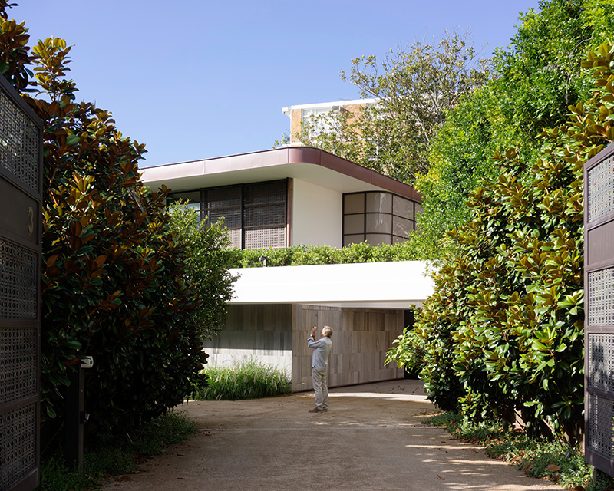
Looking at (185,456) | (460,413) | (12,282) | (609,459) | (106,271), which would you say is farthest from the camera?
(460,413)

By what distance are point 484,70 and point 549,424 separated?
86.5 feet

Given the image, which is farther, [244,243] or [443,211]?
[244,243]

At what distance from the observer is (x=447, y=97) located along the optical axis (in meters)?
32.0

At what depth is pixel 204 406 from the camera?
575 inches

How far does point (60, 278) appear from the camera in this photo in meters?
5.65

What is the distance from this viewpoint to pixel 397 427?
37.4 feet

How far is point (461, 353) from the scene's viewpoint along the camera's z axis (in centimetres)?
925

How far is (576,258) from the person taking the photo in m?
6.64

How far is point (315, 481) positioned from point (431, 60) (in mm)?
28358

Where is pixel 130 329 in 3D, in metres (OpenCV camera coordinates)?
(-1.97, 0.93, 7.26)

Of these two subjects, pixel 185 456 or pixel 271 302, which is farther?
pixel 271 302

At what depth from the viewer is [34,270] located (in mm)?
4742

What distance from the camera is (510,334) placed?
786 centimetres

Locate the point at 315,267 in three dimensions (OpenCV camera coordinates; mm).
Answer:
(204, 555, 16547)

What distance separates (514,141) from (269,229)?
11.9 m

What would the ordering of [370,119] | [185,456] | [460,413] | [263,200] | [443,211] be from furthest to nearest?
[370,119], [263,200], [443,211], [460,413], [185,456]

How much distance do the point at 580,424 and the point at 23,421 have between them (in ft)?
19.3

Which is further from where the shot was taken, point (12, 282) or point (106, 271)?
point (106, 271)

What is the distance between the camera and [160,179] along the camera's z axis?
21672 millimetres

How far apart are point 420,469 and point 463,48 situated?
28.1 metres

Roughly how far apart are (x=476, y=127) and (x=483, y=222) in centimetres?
539

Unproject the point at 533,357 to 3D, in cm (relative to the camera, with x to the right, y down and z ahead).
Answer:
(240, 119, 693)
